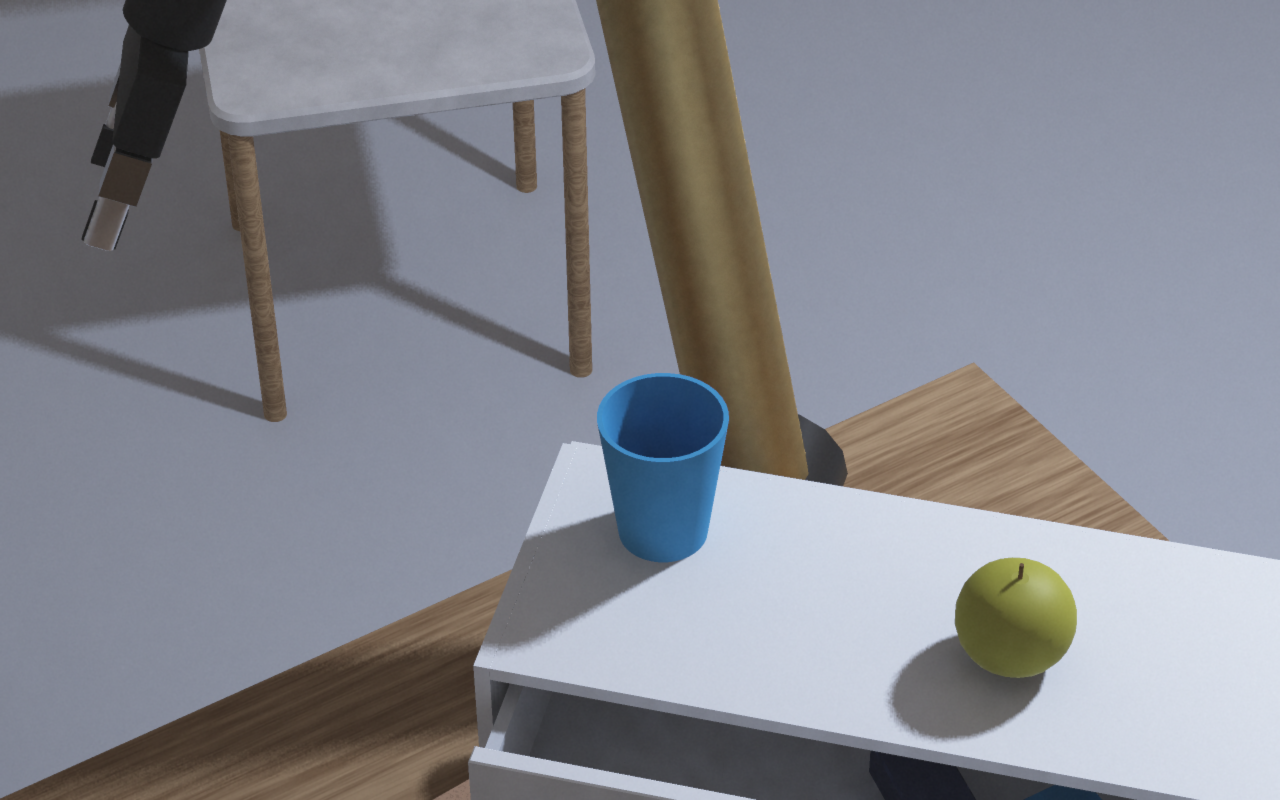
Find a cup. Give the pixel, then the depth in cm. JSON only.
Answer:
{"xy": [662, 488], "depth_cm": 159.0}

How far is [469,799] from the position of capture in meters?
2.039

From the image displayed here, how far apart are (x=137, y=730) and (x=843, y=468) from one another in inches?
48.22

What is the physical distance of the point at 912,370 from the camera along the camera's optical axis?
354.2 cm

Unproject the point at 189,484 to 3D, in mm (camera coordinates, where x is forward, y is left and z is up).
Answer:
(3401, 536, -100)

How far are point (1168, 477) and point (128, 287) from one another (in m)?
1.335

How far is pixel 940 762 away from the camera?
1.539 meters

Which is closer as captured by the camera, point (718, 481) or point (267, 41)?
point (718, 481)

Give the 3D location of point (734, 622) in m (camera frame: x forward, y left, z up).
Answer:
(1.605, -0.053, -0.125)

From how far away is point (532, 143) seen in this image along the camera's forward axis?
376.5 centimetres

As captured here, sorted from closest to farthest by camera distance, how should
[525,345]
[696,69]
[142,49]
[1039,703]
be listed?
1. [1039,703]
2. [696,69]
3. [142,49]
4. [525,345]

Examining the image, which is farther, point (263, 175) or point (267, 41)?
point (263, 175)

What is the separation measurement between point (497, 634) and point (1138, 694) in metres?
0.355

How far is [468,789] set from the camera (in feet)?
6.711

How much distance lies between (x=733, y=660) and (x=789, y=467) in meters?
0.508

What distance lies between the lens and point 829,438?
2145 millimetres

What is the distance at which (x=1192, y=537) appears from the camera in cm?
332.1

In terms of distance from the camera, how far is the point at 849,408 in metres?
3.491
